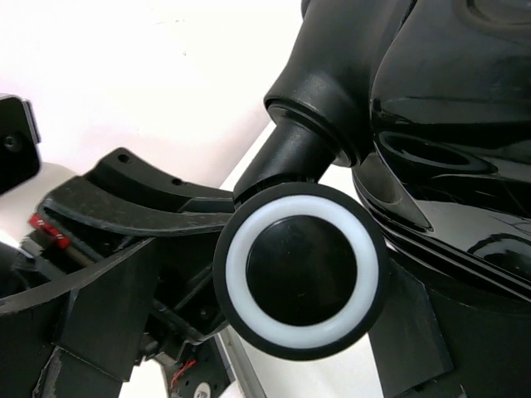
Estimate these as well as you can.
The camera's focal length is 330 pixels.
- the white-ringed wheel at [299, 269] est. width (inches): 2.1
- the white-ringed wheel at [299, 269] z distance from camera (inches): 3.9
